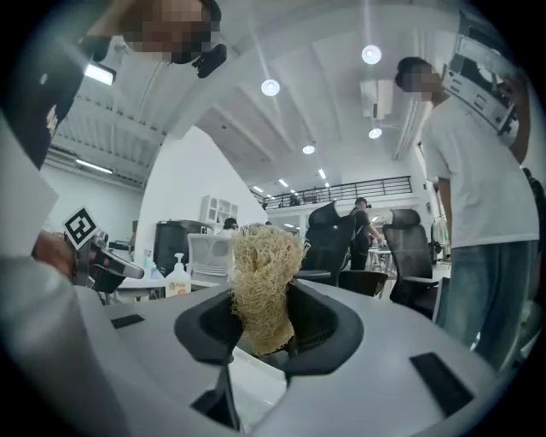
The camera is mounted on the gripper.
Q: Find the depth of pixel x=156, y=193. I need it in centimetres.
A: around 149.9 cm
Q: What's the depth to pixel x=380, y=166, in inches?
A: around 167.4 in
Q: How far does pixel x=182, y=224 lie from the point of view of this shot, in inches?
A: around 54.9 in
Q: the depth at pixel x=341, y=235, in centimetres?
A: around 74.3 cm
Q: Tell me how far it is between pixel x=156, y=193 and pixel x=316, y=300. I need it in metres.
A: around 2.244 m
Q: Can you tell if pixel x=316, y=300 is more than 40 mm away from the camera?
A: yes
